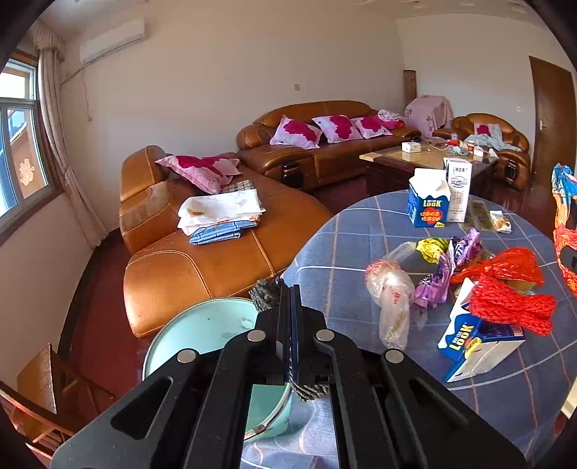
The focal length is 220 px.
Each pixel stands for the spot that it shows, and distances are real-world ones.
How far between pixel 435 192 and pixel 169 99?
2608mm

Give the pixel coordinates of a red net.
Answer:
(508, 307)

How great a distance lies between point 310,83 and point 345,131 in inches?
39.28

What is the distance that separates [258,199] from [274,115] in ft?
5.65

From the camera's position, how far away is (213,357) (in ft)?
0.24

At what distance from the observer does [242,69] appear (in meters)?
2.07

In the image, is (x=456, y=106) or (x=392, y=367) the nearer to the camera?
(x=392, y=367)

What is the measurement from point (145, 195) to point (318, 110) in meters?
2.24

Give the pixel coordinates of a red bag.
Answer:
(505, 263)

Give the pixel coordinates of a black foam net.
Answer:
(265, 294)

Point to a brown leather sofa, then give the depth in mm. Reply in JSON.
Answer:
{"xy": [203, 250], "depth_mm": 855}

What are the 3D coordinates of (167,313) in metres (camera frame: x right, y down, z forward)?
(-0.439, 0.278, 0.689)

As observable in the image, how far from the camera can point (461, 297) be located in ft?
0.62

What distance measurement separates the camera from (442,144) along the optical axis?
61.18 inches

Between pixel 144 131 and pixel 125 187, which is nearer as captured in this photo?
pixel 125 187

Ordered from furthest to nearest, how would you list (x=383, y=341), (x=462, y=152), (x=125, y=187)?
(x=462, y=152), (x=125, y=187), (x=383, y=341)

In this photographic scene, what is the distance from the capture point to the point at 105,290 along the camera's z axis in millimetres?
1365

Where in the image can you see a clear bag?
(391,299)

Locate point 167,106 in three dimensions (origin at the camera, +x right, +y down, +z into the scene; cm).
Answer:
(-133.7, -143.0, 187.2)

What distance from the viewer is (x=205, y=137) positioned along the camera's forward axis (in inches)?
88.48

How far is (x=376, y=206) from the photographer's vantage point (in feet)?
1.51

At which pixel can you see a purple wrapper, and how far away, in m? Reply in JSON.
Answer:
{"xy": [440, 278], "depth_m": 0.229}

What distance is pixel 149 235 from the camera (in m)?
0.98
